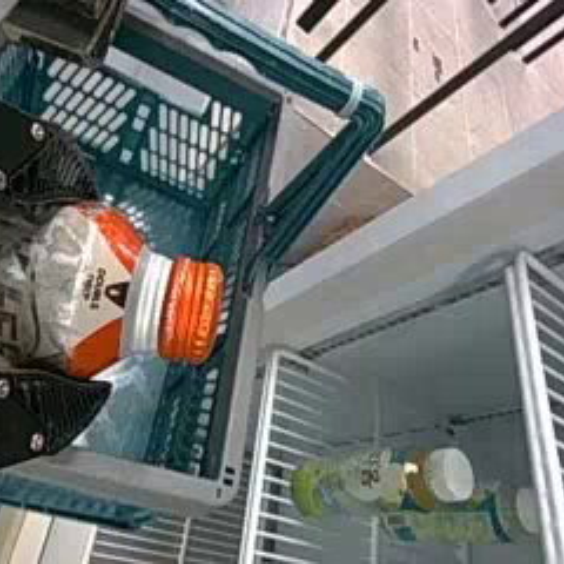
A gripper closing on the bottle at (372, 482) needs an opening of about 5.2 centimeters.
